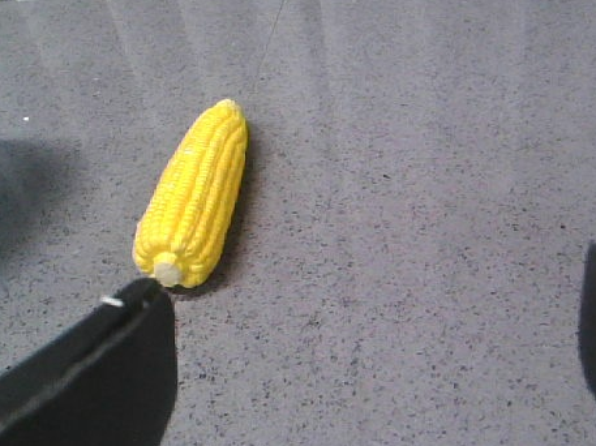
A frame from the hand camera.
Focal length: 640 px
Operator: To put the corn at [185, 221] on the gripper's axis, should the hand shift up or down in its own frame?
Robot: Down
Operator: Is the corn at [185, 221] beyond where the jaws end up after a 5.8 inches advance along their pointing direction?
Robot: Yes
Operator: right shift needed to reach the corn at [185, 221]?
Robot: No
